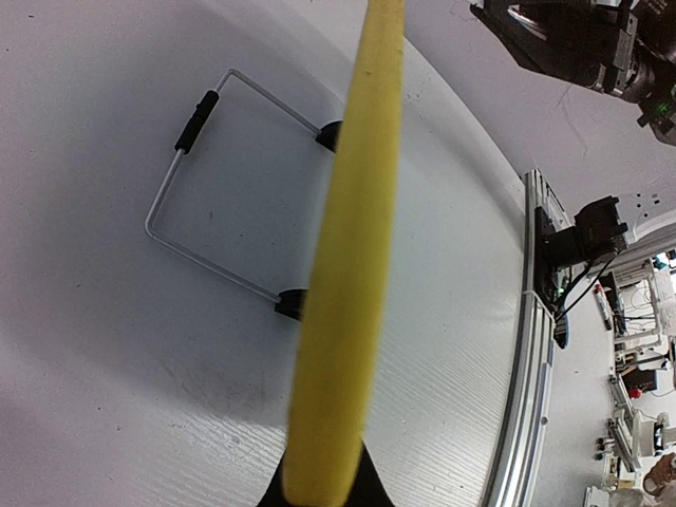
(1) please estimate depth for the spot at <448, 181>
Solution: About 16.8 inches.
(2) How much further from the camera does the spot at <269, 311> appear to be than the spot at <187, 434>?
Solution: By about 2.3 inches.
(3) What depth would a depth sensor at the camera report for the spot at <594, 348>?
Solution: Estimated at 24.9 inches.
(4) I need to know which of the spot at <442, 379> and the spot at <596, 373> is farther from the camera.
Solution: It's the spot at <596, 373>.
